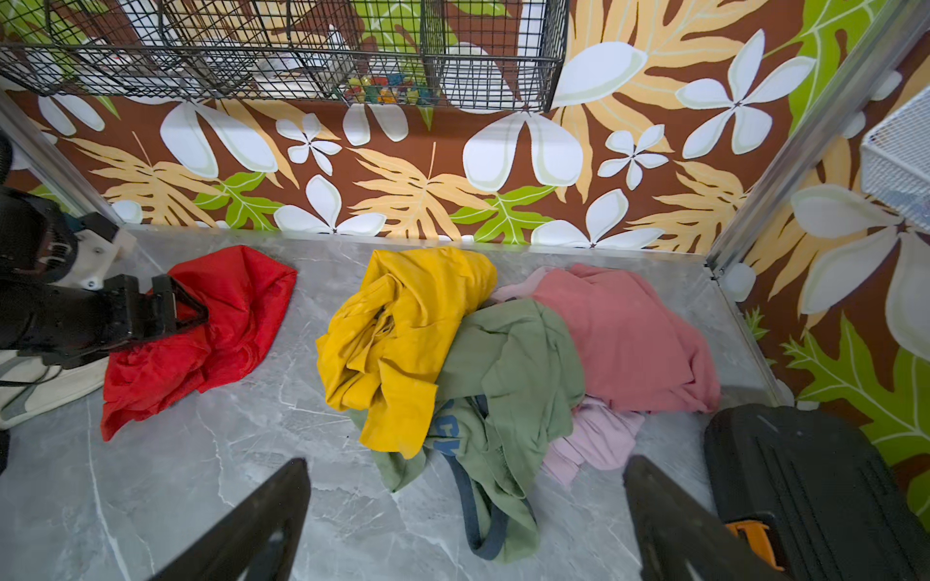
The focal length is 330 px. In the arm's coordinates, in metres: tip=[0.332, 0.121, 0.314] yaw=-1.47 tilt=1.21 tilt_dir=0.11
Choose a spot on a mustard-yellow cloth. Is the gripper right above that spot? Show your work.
Mustard-yellow cloth: at (382, 349)
Spot straight below the gripper: (470, 569)
Error right in the picture ≈ -0.088 m
Error up in the picture ≈ 0.169 m
Picture right, in the arm's axes = (cos(yaw), sin(yaw)) = (cos(-1.47), sin(-1.47)) = (0.101, -0.995)
Picture up, in the arm's axes = (-sin(yaw), cos(yaw)) = (0.995, 0.101)
Move = error right × picture right + error up × picture up = -0.088 × (0.101, -0.995) + 0.169 × (0.995, 0.101) = (0.159, 0.105) m
Goal = tip + move = (0.332, 0.121) + (0.159, 0.105) = (0.491, 0.226) m
Length of the move = √(0.159² + 0.105²) = 0.191 m
Lined up (within 0.02 m)? 0.191 ≥ 0.02, so no
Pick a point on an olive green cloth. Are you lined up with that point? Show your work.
Olive green cloth: at (511, 361)
Spot straight below the gripper: (470, 569)
Error right in the picture ≈ 0.048 m
Error up in the picture ≈ 0.146 m
Picture right, in the arm's axes = (cos(yaw), sin(yaw)) = (cos(-1.47), sin(-1.47)) = (0.101, -0.995)
Picture up, in the arm's axes = (-sin(yaw), cos(yaw)) = (0.995, 0.101)
Move = error right × picture right + error up × picture up = 0.048 × (0.101, -0.995) + 0.146 × (0.995, 0.101) = (0.150, -0.033) m
Goal = tip + move = (0.332, 0.121) + (0.150, -0.033) = (0.482, 0.088) m
Length of the move = √(0.150² + (-0.033)²) = 0.154 m
Lined up (within 0.02 m)? 0.154 ≥ 0.02, so no
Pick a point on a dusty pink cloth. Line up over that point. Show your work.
Dusty pink cloth: at (647, 361)
Spot straight below the gripper: (470, 569)
Error right in the picture ≈ 0.216 m
Error up in the picture ≈ 0.173 m
Picture right, in the arm's axes = (cos(yaw), sin(yaw)) = (cos(-1.47), sin(-1.47)) = (0.101, -0.995)
Picture up, in the arm's axes = (-sin(yaw), cos(yaw)) = (0.995, 0.101)
Move = error right × picture right + error up × picture up = 0.216 × (0.101, -0.995) + 0.173 × (0.995, 0.101) = (0.194, -0.197) m
Goal = tip + move = (0.332, 0.121) + (0.194, -0.197) = (0.526, -0.076) m
Length of the move = √(0.194² + (-0.197)²) = 0.276 m
Already lined up (within 0.02 m)? 0.276 ≥ 0.02, so no
